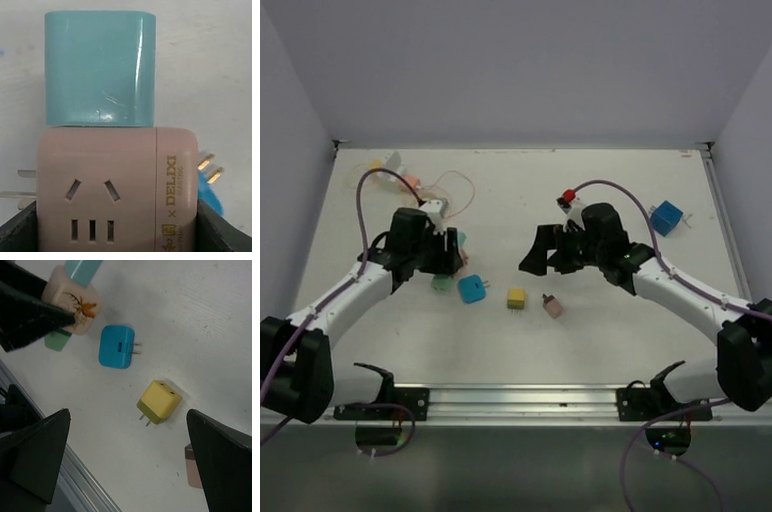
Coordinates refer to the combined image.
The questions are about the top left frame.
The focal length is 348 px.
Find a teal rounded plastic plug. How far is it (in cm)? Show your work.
Location: (100, 66)
Endpoints: (100, 11), (100, 126)
Apparent span = 126 - 11 = 115 px
Real span ≈ 4.1 cm
Distance = focal length · real span / apparent span = 348 · 4.1 / 115 = 12.4 cm
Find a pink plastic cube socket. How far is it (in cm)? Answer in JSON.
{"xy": [112, 197], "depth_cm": 11.8}
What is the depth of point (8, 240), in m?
0.099
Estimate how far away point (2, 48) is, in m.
0.207
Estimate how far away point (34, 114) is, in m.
0.214
